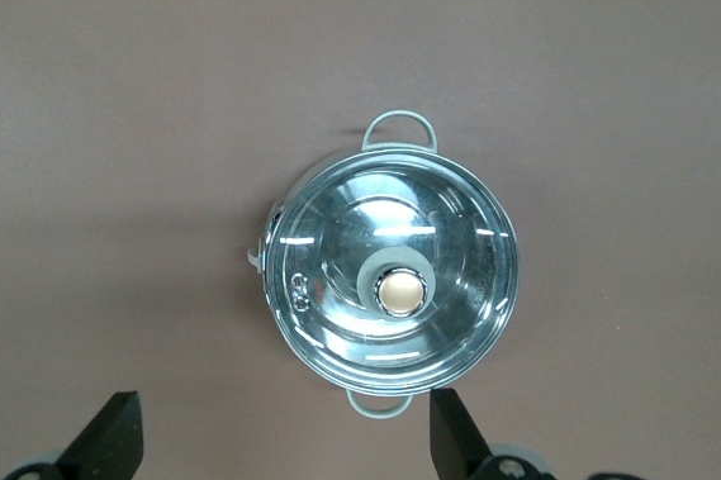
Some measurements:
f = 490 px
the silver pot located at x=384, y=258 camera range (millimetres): 432
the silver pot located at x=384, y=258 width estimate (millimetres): 246
